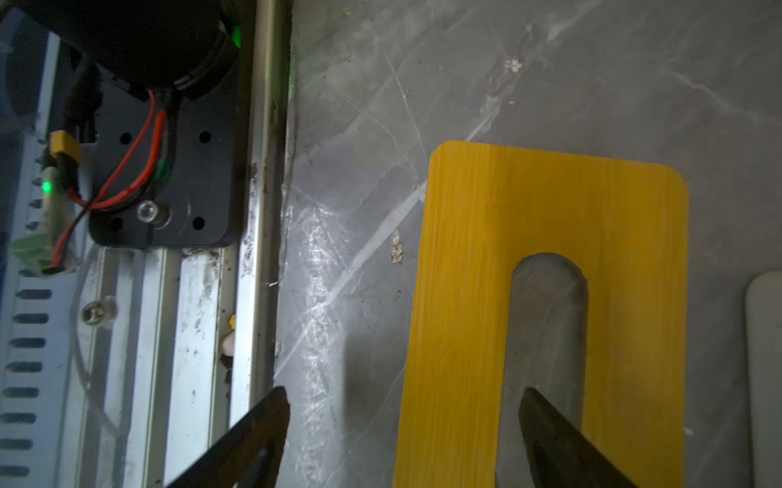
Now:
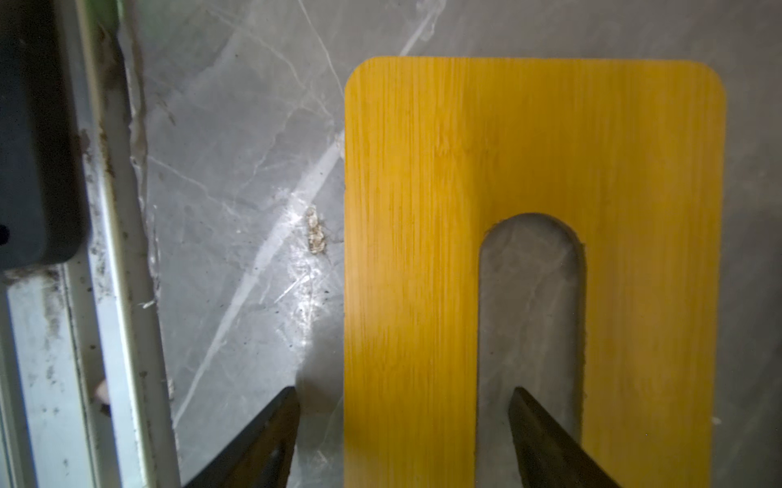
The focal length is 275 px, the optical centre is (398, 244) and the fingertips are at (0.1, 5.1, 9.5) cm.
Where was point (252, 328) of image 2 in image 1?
[343, 311]
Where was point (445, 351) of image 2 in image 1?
[482, 344]
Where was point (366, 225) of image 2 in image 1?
[434, 248]
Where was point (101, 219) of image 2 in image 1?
[254, 221]
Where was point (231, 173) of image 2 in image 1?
[344, 202]
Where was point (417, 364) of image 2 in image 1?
[461, 351]
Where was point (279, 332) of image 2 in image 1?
[362, 316]
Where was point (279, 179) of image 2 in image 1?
[376, 209]
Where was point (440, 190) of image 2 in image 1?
[487, 229]
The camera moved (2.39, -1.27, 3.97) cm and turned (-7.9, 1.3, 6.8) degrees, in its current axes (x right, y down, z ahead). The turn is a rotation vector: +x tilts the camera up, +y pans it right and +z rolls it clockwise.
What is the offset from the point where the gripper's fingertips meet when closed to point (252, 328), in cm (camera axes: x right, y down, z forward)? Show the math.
Match in image 1: (343, 311)
Lens distortion: small
Corrected for the turn = (343, 311) rotated by (7.9, -1.3, -6.8) degrees = (344, 278)
Disparity in x = 344 - 252 = 92 px
Pixels from centre = 344 - 398 = -54 px
Depth = (focal length × move right - pixels from centre × move ahead) / disparity = (275 × 2.39 - (-54) × 3.97) / 92 = (657.25 - (-214.38)) / 92 = 871.63 / 92 = 9.5 cm
Right of the camera ≈ -5.1 cm
Down from the camera ≈ 2.7 cm
Offset = (right, down, depth) - fingertips = (-5.1, 2.7, 9.5) - (0.1, 5.1, 9.5) = (-5.2, -2.4, 0.0) cm
Between the fingers? no
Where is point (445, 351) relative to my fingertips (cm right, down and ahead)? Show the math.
Match in image 1: (482, 344)
Lens distortion: small
Corrected for the turn = (482, 344) rotated by (7.9, -1.3, -6.8) degrees = (481, 293)
Disparity in y = 293 - 351 = -58 px
Pixels from centre = 293 - 244 = 49 px
Depth = (focal length × move down - pixels from centre × move ahead) / disparity = (275 × (-1.27) - 49 × 3.97) / (-58) = (-349.25 - 194.53) / (-58) = -543.78 / (-58) = 9.4 cm
Right of the camera ≈ 1.6 cm
Down from the camera ≈ 3.4 cm
Offset = (right, down, depth) - fingertips = (1.6, 3.4, 9.4) - (0.1, 5.1, 9.5) = (1.5, -1.7, -0.1) cm
Between the fingers? maybe
